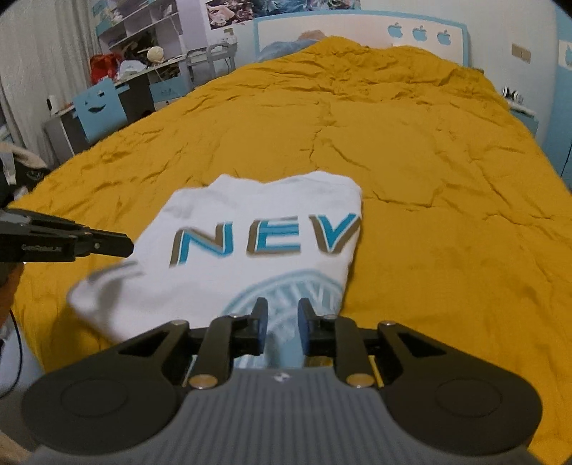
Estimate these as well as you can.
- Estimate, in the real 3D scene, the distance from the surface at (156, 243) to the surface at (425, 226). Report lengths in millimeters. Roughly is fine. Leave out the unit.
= 337
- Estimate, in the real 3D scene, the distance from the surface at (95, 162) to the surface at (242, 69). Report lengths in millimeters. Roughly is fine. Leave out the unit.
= 940
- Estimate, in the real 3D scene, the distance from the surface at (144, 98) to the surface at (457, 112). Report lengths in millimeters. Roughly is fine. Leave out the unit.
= 2593
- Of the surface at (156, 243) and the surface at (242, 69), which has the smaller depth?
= surface at (156, 243)
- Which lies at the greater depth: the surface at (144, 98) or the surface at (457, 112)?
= surface at (144, 98)
